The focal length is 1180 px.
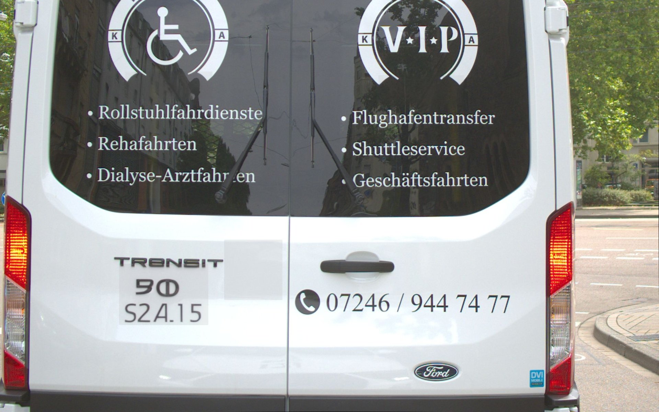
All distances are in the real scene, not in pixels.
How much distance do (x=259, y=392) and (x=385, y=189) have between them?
2.50 ft

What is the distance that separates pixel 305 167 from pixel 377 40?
468 millimetres

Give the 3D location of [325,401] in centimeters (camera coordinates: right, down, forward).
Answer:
(-1, 63, 375)

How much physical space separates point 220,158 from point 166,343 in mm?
622

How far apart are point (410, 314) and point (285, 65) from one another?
895 millimetres

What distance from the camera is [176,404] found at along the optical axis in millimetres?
3751

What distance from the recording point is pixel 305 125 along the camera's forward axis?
12.5 feet

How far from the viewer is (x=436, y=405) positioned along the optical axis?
376 centimetres

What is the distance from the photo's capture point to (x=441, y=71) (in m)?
3.90

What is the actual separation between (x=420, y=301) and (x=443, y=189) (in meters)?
0.37

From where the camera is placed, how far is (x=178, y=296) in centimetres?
376

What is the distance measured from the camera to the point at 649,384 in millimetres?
9111

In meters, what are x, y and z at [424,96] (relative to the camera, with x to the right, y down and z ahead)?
(0.32, -0.34, 3.83)

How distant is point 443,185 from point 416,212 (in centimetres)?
14

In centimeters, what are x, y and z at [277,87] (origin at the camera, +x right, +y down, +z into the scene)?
(-16, -36, 375)

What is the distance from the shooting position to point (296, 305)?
3787 millimetres

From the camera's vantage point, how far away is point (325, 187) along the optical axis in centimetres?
371

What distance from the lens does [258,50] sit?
12.5 feet
